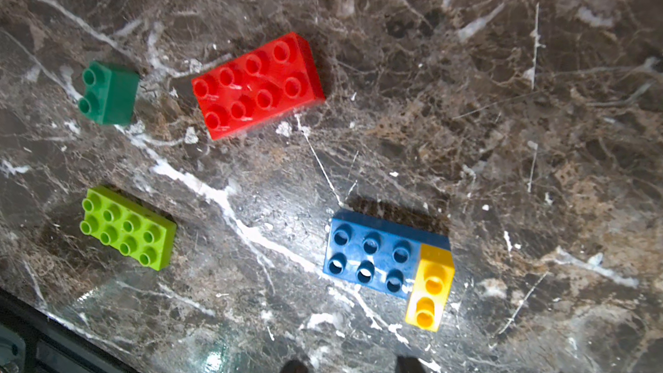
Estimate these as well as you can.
- If a strip of tape covers one side edge of the picture far enough to hide the wide blue brick at column 373, row 253 but not the lime-green brick at column 128, row 228, which edge is it on: left or right?
[a] right
[b] left
- [a]
- A gripper sweeps horizontally across the image from the left edge to the right edge. Which does it pass first, the wide blue brick at column 373, row 253 or the lime-green brick at column 128, row 228?
[a] the lime-green brick
[b] the wide blue brick
- [a]
- In a depth map where nearer surfaces are rendered brighter, which of the yellow brick at column 434, row 274 or the lime-green brick at column 128, row 228 would appear brighter?
[a] the lime-green brick
[b] the yellow brick
- [b]
